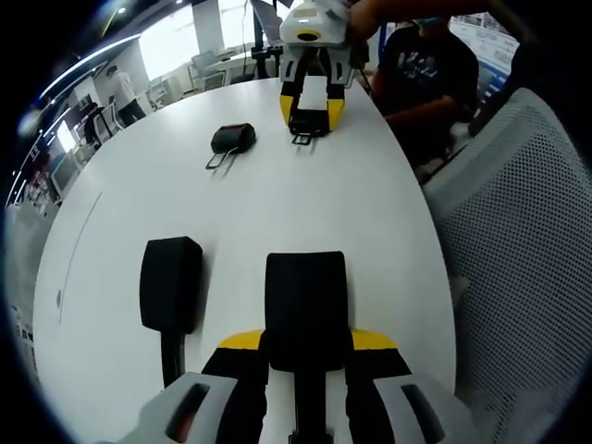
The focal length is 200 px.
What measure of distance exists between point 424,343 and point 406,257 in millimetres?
72

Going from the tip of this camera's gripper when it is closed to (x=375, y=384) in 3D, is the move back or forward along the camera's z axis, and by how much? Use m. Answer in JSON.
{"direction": "back", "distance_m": 0.063}

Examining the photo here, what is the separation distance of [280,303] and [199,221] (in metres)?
0.126

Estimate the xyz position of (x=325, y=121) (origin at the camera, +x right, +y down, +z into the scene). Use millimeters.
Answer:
(26, -152, 226)

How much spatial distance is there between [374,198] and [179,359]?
0.727ft

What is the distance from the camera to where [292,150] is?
221 mm

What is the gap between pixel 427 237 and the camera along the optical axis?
15.5 centimetres

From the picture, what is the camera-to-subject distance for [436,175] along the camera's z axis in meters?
0.179

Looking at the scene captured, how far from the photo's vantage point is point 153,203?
192 millimetres

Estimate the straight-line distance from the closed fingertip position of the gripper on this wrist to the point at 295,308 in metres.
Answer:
0.026

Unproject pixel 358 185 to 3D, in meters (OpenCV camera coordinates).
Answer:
(0.053, -0.051, 0.187)

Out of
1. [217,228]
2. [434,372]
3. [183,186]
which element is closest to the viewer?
[434,372]

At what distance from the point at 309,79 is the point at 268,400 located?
625 millimetres

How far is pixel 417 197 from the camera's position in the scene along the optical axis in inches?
7.03

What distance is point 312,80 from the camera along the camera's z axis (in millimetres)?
399

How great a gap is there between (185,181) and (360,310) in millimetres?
238

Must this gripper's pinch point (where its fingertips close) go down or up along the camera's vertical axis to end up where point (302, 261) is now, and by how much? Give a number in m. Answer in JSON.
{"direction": "up", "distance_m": 0.044}

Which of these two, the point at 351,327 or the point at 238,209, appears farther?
the point at 238,209

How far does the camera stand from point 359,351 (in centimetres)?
7.5

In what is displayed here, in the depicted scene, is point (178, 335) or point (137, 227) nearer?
point (178, 335)

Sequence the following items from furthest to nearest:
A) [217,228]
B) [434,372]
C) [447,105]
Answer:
[447,105] → [217,228] → [434,372]

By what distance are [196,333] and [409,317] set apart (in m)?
0.162

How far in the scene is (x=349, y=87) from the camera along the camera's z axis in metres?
0.200

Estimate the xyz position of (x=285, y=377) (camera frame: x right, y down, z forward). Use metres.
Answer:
(-0.014, 0.095, 0.106)

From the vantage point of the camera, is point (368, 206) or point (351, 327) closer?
point (351, 327)

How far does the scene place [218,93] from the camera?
15.96 inches

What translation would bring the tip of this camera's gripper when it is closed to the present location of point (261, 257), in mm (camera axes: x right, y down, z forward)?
(-39, -42, 36)
